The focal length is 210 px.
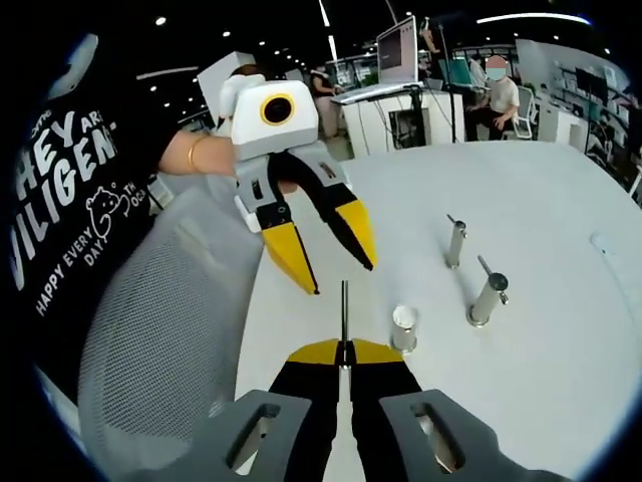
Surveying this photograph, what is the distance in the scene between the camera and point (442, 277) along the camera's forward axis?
22.4 centimetres

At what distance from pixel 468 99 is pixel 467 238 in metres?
2.598

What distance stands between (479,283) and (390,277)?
0.110 m

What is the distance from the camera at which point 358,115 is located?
170.7 centimetres

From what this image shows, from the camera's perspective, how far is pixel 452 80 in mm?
1147

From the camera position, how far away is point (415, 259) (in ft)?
0.833

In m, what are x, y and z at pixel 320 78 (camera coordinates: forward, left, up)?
(2.689, 0.230, 2.727)

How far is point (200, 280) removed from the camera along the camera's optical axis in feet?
0.822

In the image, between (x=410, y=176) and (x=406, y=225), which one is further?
(x=410, y=176)

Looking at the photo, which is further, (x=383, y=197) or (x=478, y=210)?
(x=383, y=197)

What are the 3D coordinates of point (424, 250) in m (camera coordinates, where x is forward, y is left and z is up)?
(0.259, -0.117, -0.006)

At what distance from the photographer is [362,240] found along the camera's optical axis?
0.445ft

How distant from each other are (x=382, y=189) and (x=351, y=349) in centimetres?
34.4

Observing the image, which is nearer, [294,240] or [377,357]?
[377,357]

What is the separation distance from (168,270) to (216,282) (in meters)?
0.077

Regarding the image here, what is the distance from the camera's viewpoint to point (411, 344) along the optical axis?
17.0cm

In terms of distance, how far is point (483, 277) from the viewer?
205 mm
